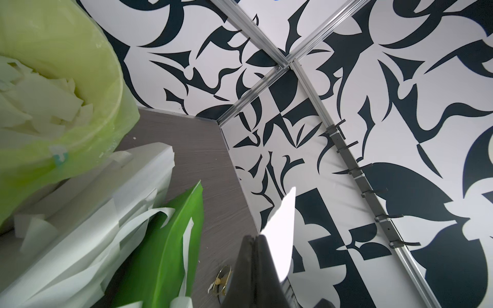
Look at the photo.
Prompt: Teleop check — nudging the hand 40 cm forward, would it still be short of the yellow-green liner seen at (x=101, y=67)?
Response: No.

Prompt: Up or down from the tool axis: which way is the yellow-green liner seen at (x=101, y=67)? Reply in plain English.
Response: In the gripper's frame, pointing straight at the yellow-green liner seen at (x=101, y=67) requires the gripper to move up.

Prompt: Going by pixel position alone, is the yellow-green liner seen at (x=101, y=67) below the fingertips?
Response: No.

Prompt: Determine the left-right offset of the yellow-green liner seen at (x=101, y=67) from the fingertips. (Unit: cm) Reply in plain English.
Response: I need to move sideways to line up with the yellow-green liner seen at (x=101, y=67), and the move is 19.9 cm to the left.

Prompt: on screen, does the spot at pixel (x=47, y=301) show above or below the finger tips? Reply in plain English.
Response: The spot at pixel (x=47, y=301) appears below the finger tips in the camera image.

